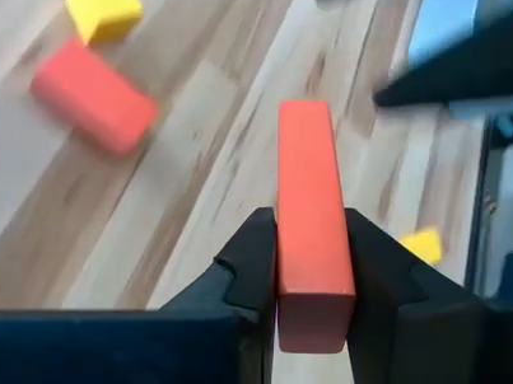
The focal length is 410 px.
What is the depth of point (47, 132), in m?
0.231
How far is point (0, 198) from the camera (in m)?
0.212
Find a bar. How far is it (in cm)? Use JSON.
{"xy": [312, 219], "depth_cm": 8.8}
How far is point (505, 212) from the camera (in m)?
2.518
